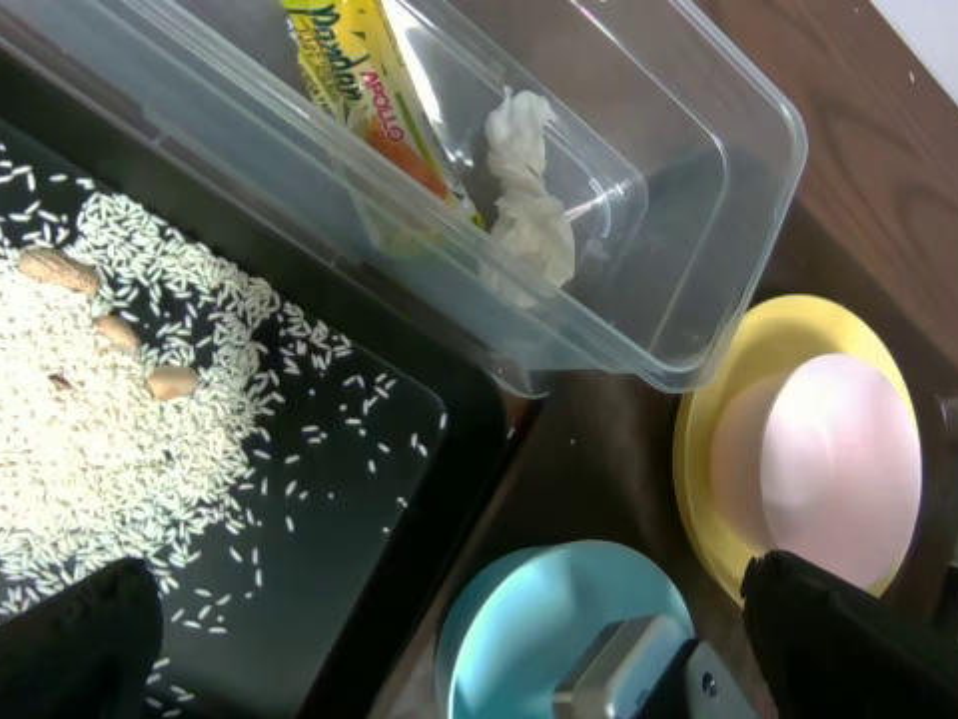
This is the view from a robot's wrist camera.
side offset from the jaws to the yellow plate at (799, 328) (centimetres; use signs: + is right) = 20.3
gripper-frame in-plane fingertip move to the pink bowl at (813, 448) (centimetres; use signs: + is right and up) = (18.5, -11.0)
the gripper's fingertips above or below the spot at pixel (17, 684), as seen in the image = above
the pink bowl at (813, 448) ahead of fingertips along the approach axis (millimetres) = 202
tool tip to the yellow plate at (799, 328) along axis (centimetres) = 27.2
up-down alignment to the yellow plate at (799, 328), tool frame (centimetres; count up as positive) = -7.4
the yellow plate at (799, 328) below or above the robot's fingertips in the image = above
